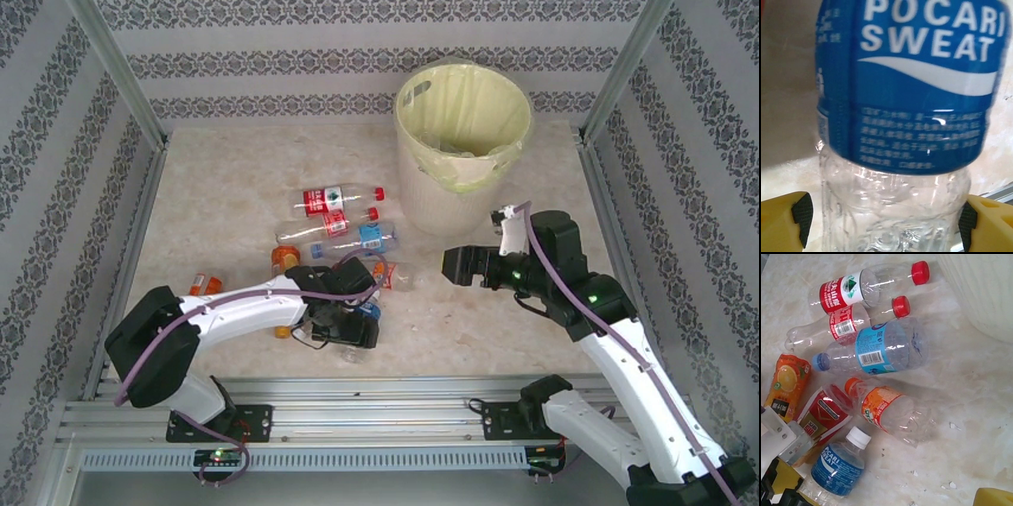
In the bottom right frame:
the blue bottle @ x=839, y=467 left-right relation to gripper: left
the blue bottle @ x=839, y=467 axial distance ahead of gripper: 20 cm
